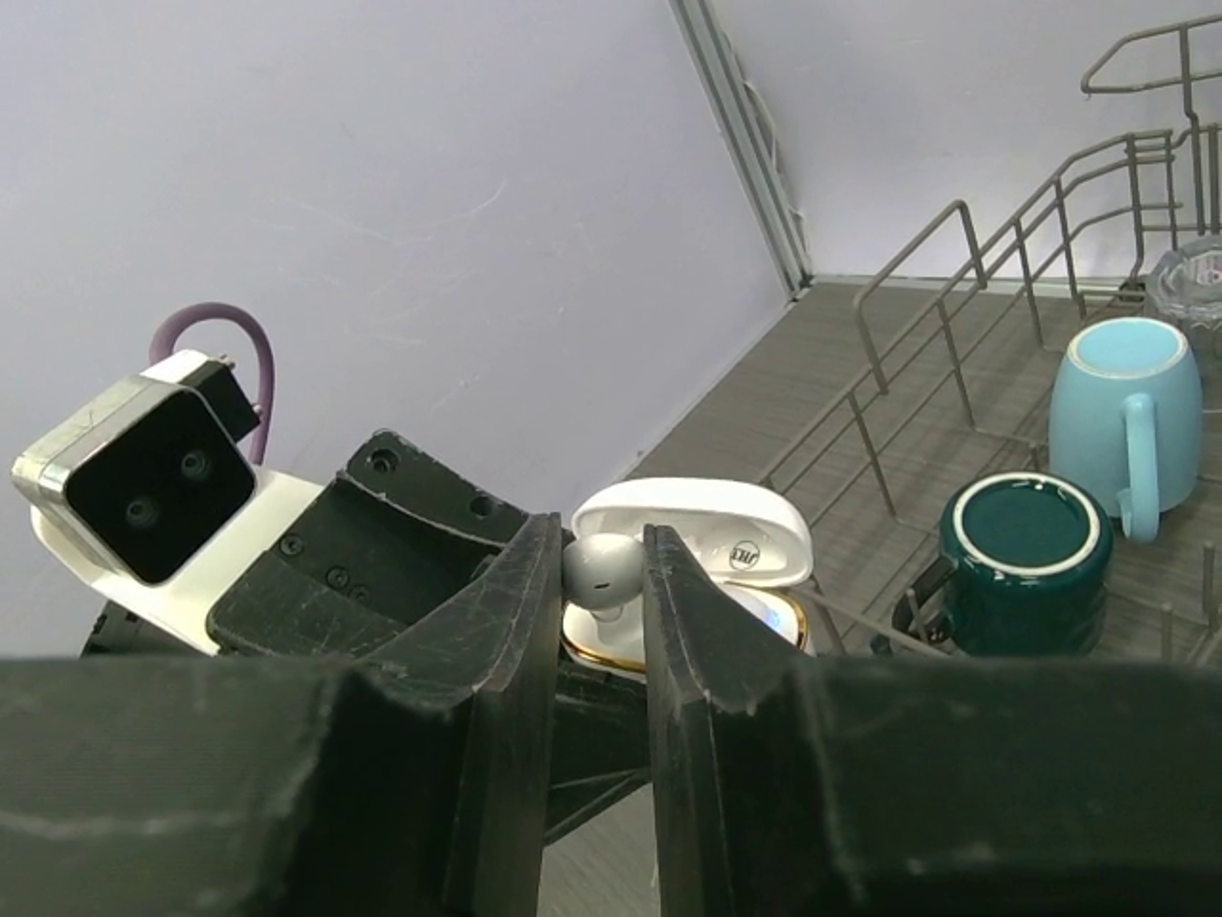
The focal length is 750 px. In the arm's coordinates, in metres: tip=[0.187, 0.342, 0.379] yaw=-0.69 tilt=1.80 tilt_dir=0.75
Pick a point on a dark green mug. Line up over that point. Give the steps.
Dark green mug: at (1020, 568)
Going straight down, the gripper lands: below the image
Error right in the image ≈ 0.109 m
Error up in the image ≈ 0.163 m
Image right, in the arm's axes = (cos(yaw), sin(yaw)) = (cos(-0.69), sin(-0.69)) = (0.771, -0.637)
Image up, in the arm's axes = (-sin(yaw), cos(yaw)) = (0.637, 0.771)
Move = error right × image right + error up × image up = 0.109 × (0.771, -0.637) + 0.163 × (0.637, 0.771) = (0.188, 0.056) m
New position = tip + move = (0.187, 0.342) + (0.188, 0.056) = (0.375, 0.398) m
Distance to move = √(0.188² + 0.056²) = 0.196 m
Lined up to begin with (within 0.02 m)? 0.196 ≥ 0.02, so no
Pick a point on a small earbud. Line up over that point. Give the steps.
Small earbud: at (600, 564)
Going straight down, the gripper lands: below the image
Error right in the image ≈ 0.001 m
Error up in the image ≈ -0.008 m (as if seen from straight overhead; perspective puts the point's pixel above the landing spot)
Image right, in the arm's axes = (cos(yaw), sin(yaw)) = (cos(-0.69), sin(-0.69)) = (0.771, -0.637)
Image up, in the arm's axes = (-sin(yaw), cos(yaw)) = (0.637, 0.771)
Move = error right × image right + error up × image up = 0.001 × (0.771, -0.637) + (-0.008) × (0.637, 0.771) = (-0.004, -0.007) m
New position = tip + move = (0.187, 0.342) + (-0.004, -0.007) = (0.183, 0.335) m
Distance to move = √((-0.004)² + (-0.007)²) = 0.008 m
Lined up to begin with (within 0.02 m)? 0.008 < 0.02, so yes
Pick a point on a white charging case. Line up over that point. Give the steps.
White charging case: at (745, 533)
Going straight down, the gripper lands: below the image
Error right in the image ≈ 0.026 m
Error up in the image ≈ 0.003 m
Image right, in the arm's axes = (cos(yaw), sin(yaw)) = (cos(-0.69), sin(-0.69)) = (0.771, -0.637)
Image up, in the arm's axes = (-sin(yaw), cos(yaw)) = (0.637, 0.771)
Move = error right × image right + error up × image up = 0.026 × (0.771, -0.637) + 0.003 × (0.637, 0.771) = (0.022, -0.014) m
New position = tip + move = (0.187, 0.342) + (0.022, -0.014) = (0.209, 0.328) m
Distance to move = √(0.022² + (-0.014)²) = 0.026 m
Lined up to begin with (within 0.02 m)? 0.026 ≥ 0.02, so no
